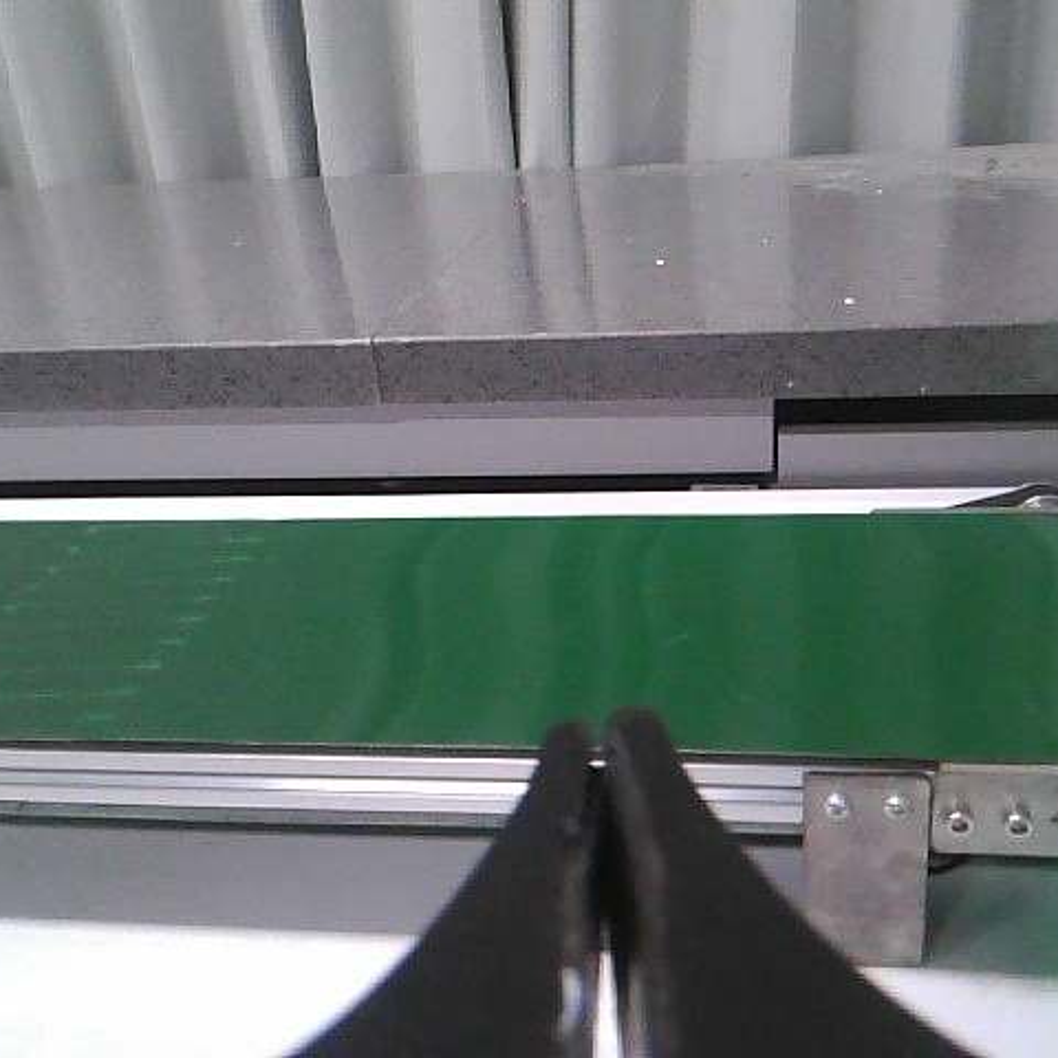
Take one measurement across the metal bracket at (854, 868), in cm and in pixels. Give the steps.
True size ≈ 3.3 cm
Opposite edges: (805, 868), (926, 868)
Size in pixels = 926 − 805 = 121 px
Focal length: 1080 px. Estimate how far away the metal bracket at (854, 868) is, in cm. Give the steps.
Depth = focal length × true size / size in pixels = 1080 × 3.3 / 121 = 29.5 cm
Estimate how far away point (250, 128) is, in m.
1.040
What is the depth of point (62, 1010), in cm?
32.8
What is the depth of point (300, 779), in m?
0.323
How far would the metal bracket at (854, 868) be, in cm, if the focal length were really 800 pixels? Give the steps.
Depth = focal length × true size / size in pixels = 800 × 3.3 / 121 = 21.8 cm
